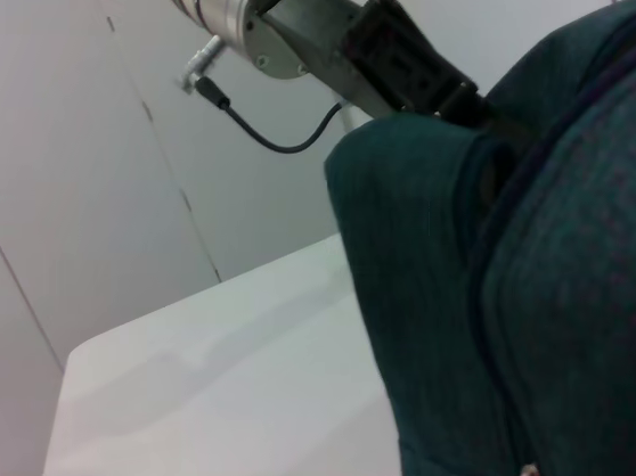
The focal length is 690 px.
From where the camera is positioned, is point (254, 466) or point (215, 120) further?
point (215, 120)

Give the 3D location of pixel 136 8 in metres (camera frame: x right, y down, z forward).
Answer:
(-0.357, -0.453, 1.378)

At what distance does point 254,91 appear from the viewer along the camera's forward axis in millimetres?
1451

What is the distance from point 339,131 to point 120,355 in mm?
985

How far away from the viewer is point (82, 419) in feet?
1.66

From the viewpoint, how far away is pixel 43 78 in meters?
1.37

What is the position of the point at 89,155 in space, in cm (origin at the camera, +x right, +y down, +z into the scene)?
(-46.3, -16.8, 142.0)

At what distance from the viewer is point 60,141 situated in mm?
1405

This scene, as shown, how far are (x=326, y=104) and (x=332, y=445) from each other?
118.7 cm

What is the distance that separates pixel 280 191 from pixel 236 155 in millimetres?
124

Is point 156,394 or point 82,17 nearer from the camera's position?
point 156,394

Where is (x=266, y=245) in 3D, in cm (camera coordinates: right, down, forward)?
(-11.5, 1.6, 152.8)

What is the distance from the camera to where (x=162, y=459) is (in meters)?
0.41

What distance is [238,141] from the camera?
4.818ft

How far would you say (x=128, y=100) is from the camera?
141.1 centimetres

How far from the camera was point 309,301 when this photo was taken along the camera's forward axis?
0.57 meters

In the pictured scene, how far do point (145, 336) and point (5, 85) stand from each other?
0.94 m

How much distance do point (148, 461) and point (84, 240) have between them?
3.659 ft

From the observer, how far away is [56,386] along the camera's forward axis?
149.9 centimetres

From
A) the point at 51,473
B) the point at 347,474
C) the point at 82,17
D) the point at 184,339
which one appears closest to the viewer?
the point at 347,474

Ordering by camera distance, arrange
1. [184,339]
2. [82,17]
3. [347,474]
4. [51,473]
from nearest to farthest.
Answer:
[347,474]
[51,473]
[184,339]
[82,17]

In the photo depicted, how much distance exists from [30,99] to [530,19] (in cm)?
102.1

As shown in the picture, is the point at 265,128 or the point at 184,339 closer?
the point at 184,339
